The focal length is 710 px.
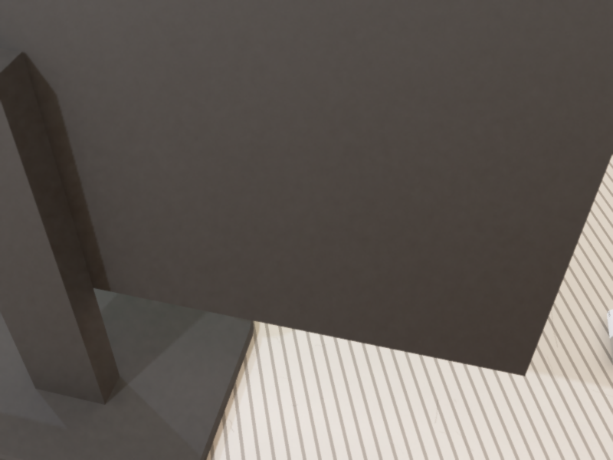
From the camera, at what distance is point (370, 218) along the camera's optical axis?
359 millimetres

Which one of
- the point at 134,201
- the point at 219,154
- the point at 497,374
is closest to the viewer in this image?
the point at 219,154

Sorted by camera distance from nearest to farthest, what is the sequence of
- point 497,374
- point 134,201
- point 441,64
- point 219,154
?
point 441,64
point 219,154
point 134,201
point 497,374

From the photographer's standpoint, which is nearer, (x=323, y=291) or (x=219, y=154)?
(x=219, y=154)

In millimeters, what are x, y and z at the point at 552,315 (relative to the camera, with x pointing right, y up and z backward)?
(202, -70, -585)

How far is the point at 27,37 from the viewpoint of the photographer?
13.14 inches

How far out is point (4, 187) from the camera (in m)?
0.371

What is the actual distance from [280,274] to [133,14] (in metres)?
0.164

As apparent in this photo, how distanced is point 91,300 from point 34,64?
6.68 inches

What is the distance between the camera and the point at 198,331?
1.828 feet

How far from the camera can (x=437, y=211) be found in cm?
34.5

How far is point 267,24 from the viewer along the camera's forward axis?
0.978ft

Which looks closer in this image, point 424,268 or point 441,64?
point 441,64

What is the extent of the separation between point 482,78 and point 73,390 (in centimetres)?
36.6

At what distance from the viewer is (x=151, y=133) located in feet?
1.167

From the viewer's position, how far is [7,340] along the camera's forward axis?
0.549 metres

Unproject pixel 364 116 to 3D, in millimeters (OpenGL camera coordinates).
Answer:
(26, 51, -318)

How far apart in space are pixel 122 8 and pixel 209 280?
17.4 cm

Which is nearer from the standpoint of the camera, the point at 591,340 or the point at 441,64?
the point at 441,64

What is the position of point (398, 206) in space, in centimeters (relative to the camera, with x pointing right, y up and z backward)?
(4.5, 1.1, -34.9)

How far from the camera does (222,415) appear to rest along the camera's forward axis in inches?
20.17

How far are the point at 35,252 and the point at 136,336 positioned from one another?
0.167m

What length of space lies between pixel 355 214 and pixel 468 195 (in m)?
0.058
